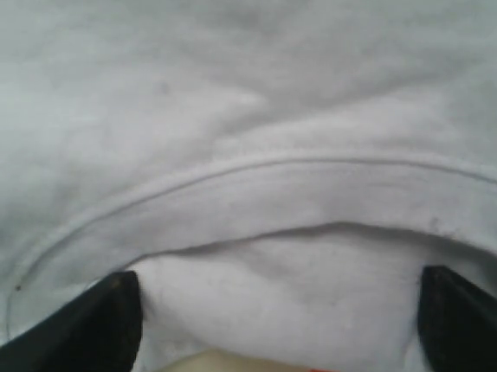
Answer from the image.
Aligning the claw with the ribbed collar located at (286, 193) in the gripper's own frame takes 1 mm right and 33 mm up.
